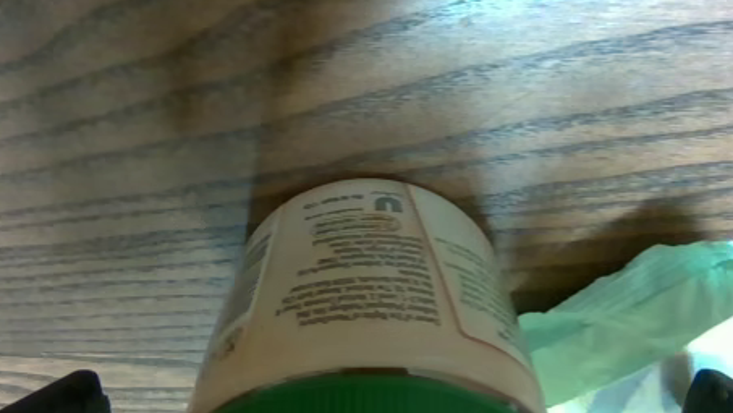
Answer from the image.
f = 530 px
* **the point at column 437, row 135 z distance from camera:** 12.1 cm.
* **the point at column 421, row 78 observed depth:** 11.4 cm.
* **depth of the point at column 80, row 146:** 12.4 cm.
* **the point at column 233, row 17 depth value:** 10.8 cm.
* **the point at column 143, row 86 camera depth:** 11.6 cm.
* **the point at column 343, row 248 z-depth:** 9.9 cm.
